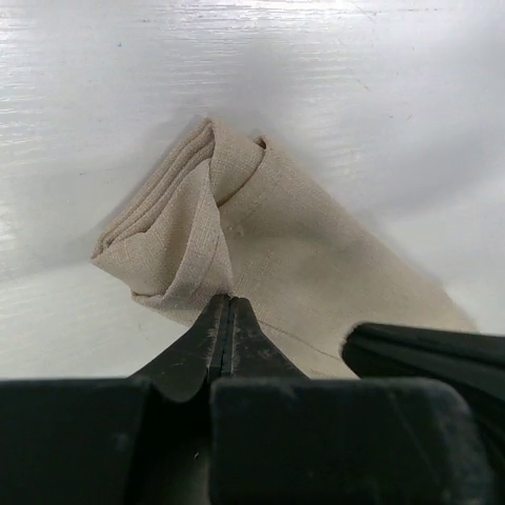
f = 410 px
[request] Quick one: fingertip distance to the cloth at pixel <228, 218>? Answer in a sentence.
[reply] The gap between the jaw tips and the cloth at pixel <228, 218> is about 3.7 cm.
